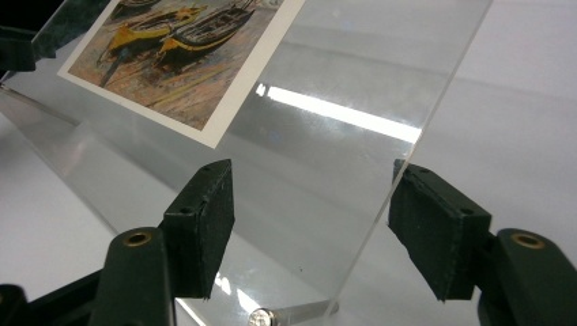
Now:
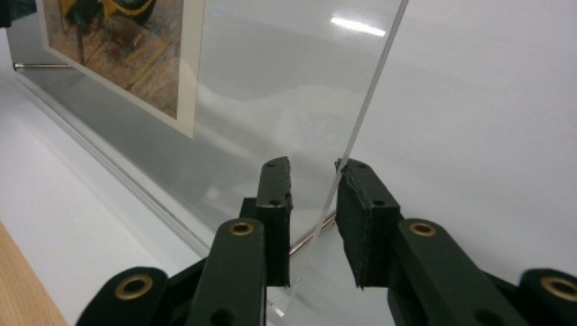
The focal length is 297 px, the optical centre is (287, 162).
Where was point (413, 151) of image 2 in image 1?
hidden
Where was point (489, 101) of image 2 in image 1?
[515, 137]
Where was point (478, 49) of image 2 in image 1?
[495, 65]
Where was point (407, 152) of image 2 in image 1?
hidden
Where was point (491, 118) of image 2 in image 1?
[520, 163]
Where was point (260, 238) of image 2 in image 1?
on the gripper
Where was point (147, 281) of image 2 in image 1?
on the gripper
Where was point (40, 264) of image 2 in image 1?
out of view
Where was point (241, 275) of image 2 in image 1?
on the gripper
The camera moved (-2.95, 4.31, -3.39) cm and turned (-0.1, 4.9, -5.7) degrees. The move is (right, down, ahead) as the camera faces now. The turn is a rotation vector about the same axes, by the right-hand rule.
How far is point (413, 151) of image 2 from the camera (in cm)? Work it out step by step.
Same point in image 1: hidden, so can't triangulate
Depth by eye ≈ 19.7 cm
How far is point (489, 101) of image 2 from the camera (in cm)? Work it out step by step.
Same point in image 1: (515, 137)
Lens distortion: small
Without the rotation = (515, 137) rotated by (0.1, -4.9, 5.7) degrees = (478, 158)
Disparity in y = 158 − 101 = 57 px
Pixels from centre = 158 − 162 = -4 px
Depth = (focal length × move down − pixels from centre × move ahead) / disparity = (297 × 4.31 − (-4) × (-3.39)) / 57 = (1280.07 − 13.56) / 57 = 1266.51 / 57 = 22.2 cm
